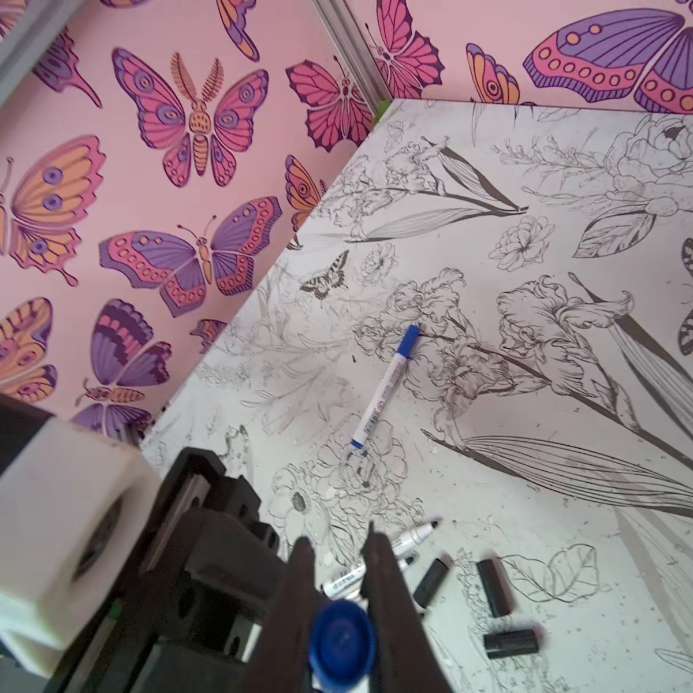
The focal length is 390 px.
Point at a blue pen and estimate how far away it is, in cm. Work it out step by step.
Position in the image: (369, 420)
Opposite edges: (355, 448), (416, 326)
Apparent span = √((416 - 355)² + (448 - 326)²) = 136 px
Real span ≈ 13.8 cm
Depth = focal length · real span / apparent span = 390 · 13.8 / 136 = 39.6 cm
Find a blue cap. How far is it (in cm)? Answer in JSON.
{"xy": [342, 633], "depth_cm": 7.7}
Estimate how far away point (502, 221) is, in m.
0.433
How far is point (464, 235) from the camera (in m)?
0.455
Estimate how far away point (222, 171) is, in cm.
62.6
